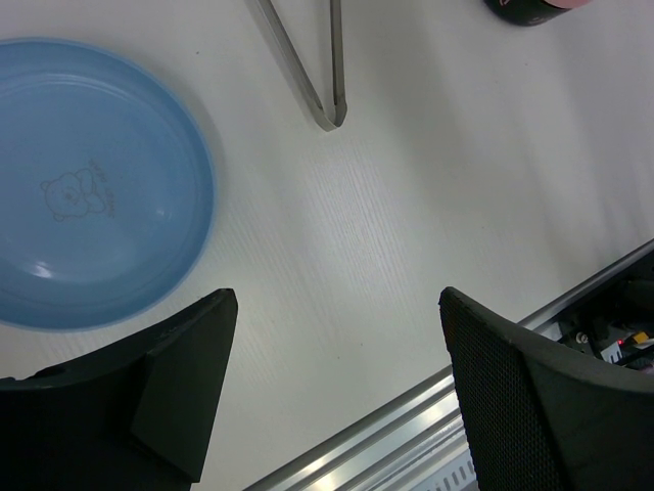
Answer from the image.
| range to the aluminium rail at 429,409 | 41.1cm |
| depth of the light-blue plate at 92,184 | 29.4cm |
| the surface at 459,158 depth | 39.7cm |
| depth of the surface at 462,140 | 39.6cm |
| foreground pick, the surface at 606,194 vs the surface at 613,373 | the surface at 613,373 |
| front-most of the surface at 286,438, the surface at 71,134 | the surface at 71,134 |
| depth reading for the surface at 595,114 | 44.8cm |
